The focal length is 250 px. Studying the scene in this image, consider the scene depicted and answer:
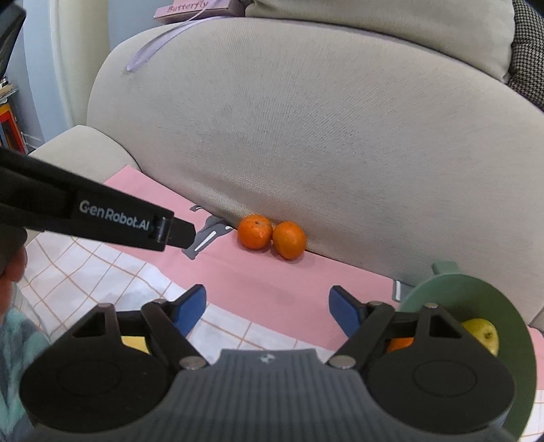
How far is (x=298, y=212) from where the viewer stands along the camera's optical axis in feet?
0.978

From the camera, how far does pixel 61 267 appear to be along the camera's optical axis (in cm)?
23.7

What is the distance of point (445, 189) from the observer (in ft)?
0.728

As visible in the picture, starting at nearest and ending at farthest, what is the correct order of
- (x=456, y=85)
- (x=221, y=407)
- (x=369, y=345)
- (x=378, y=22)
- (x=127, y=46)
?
(x=221, y=407) < (x=369, y=345) < (x=456, y=85) < (x=378, y=22) < (x=127, y=46)

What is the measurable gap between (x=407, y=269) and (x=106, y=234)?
0.291 metres

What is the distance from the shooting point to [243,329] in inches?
9.03

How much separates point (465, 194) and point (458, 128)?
0.071 m

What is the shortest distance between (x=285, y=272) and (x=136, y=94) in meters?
0.366

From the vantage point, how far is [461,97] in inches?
7.34

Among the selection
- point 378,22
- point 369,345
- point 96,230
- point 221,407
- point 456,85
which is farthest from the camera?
point 378,22

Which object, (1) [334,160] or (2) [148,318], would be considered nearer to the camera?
(2) [148,318]

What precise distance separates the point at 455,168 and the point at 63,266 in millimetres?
465

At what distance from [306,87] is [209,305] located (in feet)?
0.822

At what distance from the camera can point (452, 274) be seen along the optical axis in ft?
0.584

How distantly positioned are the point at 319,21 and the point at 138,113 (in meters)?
0.307

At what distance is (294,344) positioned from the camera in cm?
22.0

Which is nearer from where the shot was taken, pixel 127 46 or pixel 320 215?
pixel 320 215

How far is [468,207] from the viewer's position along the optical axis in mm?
216

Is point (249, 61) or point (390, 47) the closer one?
point (390, 47)

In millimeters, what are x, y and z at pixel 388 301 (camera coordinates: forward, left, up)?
(256, -127, -79)

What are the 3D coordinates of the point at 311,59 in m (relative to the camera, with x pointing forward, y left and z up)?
(0.235, -0.043, 0.189)

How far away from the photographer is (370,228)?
0.270m

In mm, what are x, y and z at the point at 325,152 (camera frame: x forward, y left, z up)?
(260, -56, 83)
